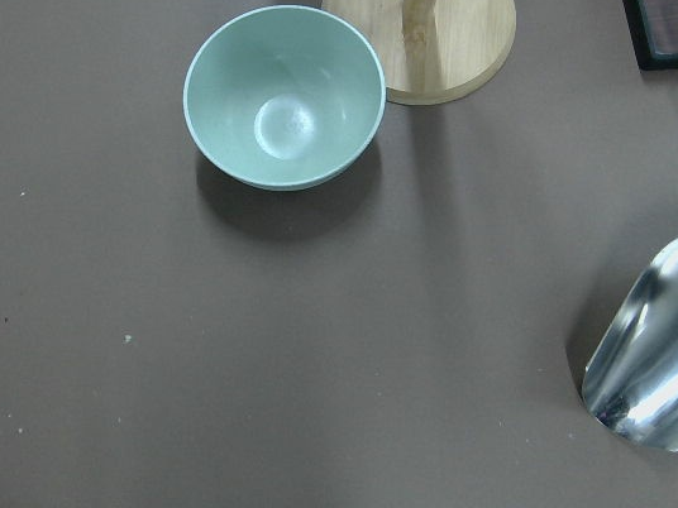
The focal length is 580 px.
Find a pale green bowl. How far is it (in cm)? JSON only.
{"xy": [225, 66], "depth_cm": 41.3}
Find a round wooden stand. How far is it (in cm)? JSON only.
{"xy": [462, 8], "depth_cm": 44.9}
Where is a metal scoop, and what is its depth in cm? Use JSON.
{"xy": [652, 363], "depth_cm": 35.6}
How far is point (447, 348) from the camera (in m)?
0.39
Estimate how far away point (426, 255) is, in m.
0.41
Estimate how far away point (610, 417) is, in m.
0.36
